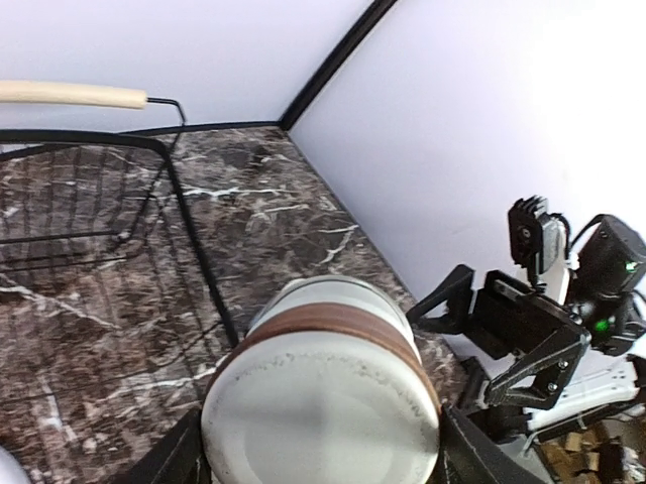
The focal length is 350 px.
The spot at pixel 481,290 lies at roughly 294 millimetres from the camera.
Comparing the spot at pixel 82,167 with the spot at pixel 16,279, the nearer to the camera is the spot at pixel 16,279.
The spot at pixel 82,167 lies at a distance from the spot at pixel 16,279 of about 193 millimetres.
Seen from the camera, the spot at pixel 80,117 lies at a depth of 401 millimetres.
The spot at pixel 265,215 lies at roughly 578 millimetres from the camera.
